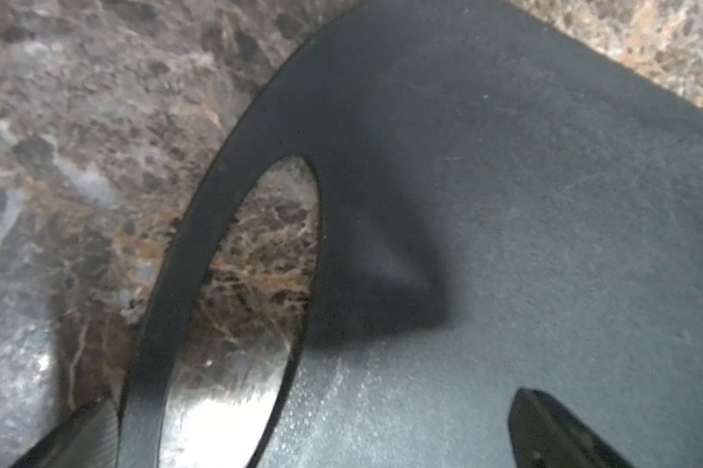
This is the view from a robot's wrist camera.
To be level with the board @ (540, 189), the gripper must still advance 4.4 centimeters.
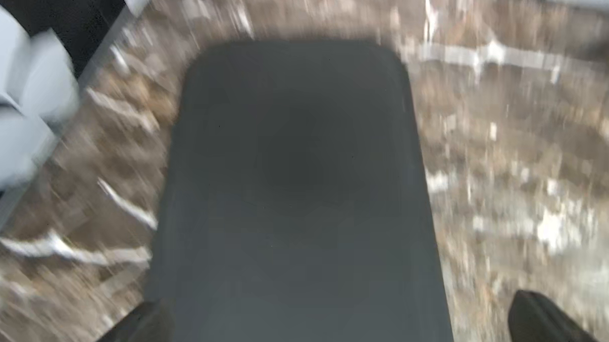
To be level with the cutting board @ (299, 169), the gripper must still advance 16.7 centimeters.
